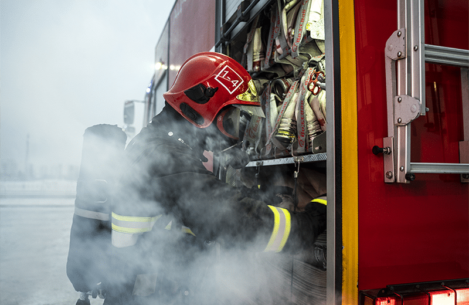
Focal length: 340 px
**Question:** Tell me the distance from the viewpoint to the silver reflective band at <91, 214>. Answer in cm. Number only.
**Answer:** 127.0

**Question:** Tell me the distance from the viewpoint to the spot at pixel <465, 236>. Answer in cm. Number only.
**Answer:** 83.4

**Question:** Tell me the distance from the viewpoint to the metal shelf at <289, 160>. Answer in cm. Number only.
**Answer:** 127.2

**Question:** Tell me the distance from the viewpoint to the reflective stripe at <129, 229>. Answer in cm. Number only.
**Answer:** 102.7

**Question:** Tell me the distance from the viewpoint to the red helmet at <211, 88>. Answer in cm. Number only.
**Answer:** 120.0

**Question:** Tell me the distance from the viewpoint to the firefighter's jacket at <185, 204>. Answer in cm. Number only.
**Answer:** 93.1

